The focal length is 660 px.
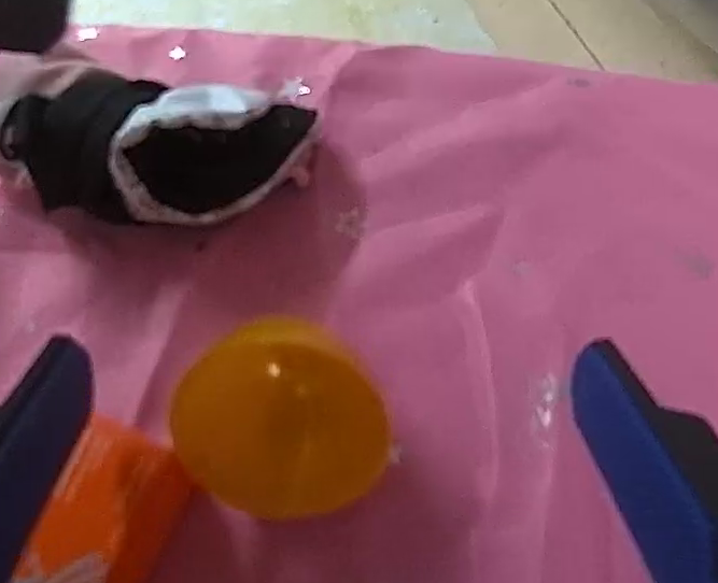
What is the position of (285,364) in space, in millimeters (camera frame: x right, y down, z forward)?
(-13, 13, 117)

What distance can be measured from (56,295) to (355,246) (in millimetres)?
83

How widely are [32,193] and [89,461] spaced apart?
104mm

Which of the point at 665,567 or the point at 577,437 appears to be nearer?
the point at 665,567

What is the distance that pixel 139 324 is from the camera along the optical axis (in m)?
0.16

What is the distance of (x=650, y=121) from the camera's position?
18.4 cm

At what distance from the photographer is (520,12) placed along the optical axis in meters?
1.35

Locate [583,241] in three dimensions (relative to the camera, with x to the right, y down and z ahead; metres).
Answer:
(0.059, -0.012, 0.167)

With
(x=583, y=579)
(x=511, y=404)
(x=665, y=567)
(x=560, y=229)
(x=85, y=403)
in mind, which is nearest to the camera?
(x=665, y=567)

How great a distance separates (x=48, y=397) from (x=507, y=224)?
4.78 inches

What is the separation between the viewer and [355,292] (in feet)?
0.54

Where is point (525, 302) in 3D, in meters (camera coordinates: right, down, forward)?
(0.041, 0.003, 0.160)

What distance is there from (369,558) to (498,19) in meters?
1.40

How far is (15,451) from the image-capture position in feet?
0.26

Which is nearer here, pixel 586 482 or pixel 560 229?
pixel 586 482

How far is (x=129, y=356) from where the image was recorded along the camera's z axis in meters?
0.16

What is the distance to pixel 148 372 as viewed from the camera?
157 millimetres

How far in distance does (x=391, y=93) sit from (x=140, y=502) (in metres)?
0.14

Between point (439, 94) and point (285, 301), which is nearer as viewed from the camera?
point (285, 301)

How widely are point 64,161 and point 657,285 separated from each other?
155mm

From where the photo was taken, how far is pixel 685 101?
18.6 cm

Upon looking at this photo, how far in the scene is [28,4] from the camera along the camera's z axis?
11.1cm

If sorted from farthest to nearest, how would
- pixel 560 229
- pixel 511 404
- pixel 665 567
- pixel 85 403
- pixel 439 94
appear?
pixel 439 94, pixel 560 229, pixel 511 404, pixel 85 403, pixel 665 567
